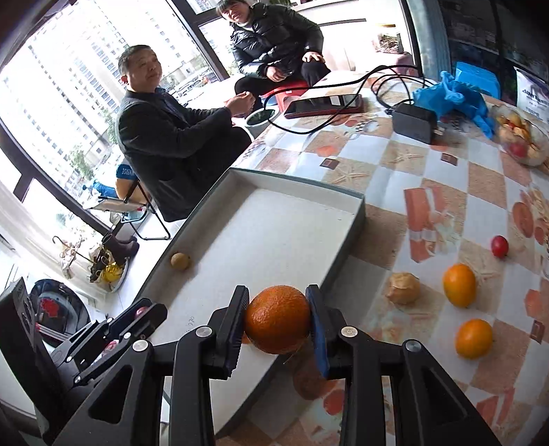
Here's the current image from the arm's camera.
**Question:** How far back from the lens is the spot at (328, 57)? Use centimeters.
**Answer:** 128.9 cm

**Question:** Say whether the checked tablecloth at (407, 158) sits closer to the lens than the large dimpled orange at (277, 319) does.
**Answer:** no

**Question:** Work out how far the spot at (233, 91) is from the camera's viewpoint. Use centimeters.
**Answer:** 139.9 cm

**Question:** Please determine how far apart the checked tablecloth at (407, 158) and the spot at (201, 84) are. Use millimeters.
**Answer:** 2329 mm

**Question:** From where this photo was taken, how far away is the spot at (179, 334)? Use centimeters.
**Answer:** 22.1 cm

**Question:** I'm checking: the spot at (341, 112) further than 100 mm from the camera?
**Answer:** yes

